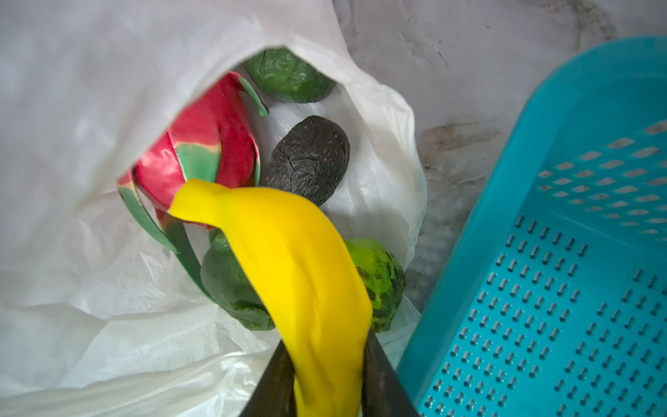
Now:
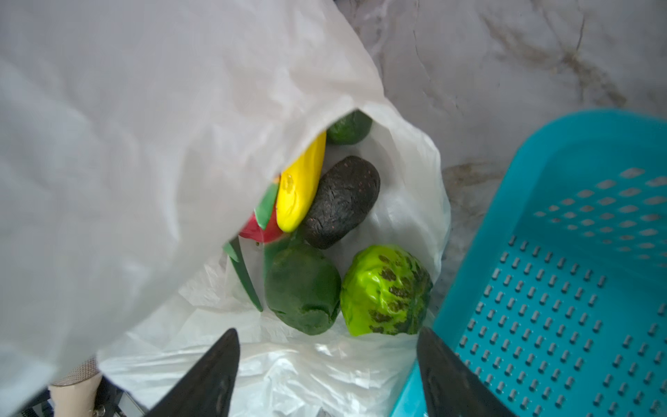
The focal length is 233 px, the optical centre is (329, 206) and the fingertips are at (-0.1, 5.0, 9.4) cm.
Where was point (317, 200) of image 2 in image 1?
[273, 174]
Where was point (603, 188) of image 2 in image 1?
[613, 148]
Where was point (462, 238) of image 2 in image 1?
[442, 210]
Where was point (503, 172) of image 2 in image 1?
[490, 133]
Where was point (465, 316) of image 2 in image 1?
[456, 322]
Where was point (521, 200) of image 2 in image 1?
[529, 173]
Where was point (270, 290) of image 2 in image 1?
[208, 276]
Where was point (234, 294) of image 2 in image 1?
[182, 287]
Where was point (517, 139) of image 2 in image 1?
[506, 95]
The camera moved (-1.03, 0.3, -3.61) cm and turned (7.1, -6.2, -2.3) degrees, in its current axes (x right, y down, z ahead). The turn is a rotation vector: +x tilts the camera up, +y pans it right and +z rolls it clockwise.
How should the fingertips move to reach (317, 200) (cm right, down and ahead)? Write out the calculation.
Match in image 1: (273, 174)
Lens distortion: small
Corrected for the turn = (273, 174) rotated by (-7.1, 6.2, 2.3) degrees = (300, 202)
Parallax in x = 300 - 317 = -17 px
Pixels from centre = 300 - 329 = -29 px
Depth = (focal length * move right - pixels from centre * move ahead) / parallax = (233 * (-1.03) - (-29) * (-3.61)) / (-17) = (-239.99 - 104.69) / (-17) = -344.68 / (-17) = 20.3 cm
Right of the camera = (x - centre x) * depth / focal length = (317 - 329) * 20.3 / 233 = -1.0 cm
Down from the camera = (y - centre y) * depth / focal length = (200 - 206) * 20.3 / 233 = -0.5 cm
From the fingertips = (right, down, depth) - fingertips = (-1.0, -0.5, 20.3) - (-0.1, 5.0, 9.4) = (-0.9, -5.5, 10.9) cm
Would closing now pinch that exact spot? no
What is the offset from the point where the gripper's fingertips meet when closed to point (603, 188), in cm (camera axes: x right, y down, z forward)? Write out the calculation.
Match in image 1: (613, 148)
Lens distortion: small
Corrected for the turn = (613, 148) rotated by (-7.1, 6.2, 2.3) degrees = (680, 185)
Parallax in x = 680 - 603 = 77 px
Pixels from centre = 680 - 329 = 351 px
Depth = (focal length * move right - pixels from centre * move ahead) / parallax = (233 * (-1.03) - 351 * (-3.61)) / 77 = (-239.99 - (-1267.11)) / 77 = 1027.12 / 77 = 13.3 cm
Right of the camera = (x - centre x) * depth / focal length = (603 - 329) * 13.3 / 233 = 15.6 cm
Down from the camera = (y - centre y) * depth / focal length = (188 - 206) * 13.3 / 233 = -1.0 cm
From the fingertips = (right, down, depth) - fingertips = (15.6, -1.0, 13.3) - (-0.1, 5.0, 9.4) = (15.7, -6.0, 3.9) cm
Would closing now pinch that exact spot? no
